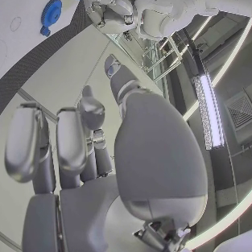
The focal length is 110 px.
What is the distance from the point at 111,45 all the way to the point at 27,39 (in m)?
1.294

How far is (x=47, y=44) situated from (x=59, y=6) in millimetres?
142

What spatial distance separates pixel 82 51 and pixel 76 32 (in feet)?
2.286

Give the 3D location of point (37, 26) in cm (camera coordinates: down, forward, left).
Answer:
(-17.6, 14.8, 19.7)

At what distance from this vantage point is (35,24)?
14.0cm

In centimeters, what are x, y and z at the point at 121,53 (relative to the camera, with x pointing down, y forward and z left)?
(-72.1, 123.1, 5.1)

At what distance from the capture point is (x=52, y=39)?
26.6 centimetres

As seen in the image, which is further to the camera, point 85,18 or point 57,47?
point 85,18

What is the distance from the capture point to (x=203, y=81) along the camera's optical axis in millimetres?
573

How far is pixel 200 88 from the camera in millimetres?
583

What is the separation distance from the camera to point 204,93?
22.26 inches

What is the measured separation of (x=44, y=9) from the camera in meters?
0.131

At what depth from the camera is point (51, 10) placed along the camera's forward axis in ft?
0.484

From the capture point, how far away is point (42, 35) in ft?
0.621

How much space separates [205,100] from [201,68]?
0.576ft

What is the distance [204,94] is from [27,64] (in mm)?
849

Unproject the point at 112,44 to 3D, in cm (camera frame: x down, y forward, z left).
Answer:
(-84.4, 122.7, 16.5)

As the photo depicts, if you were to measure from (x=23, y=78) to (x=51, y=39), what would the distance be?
0.453ft

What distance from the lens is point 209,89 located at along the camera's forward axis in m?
0.548
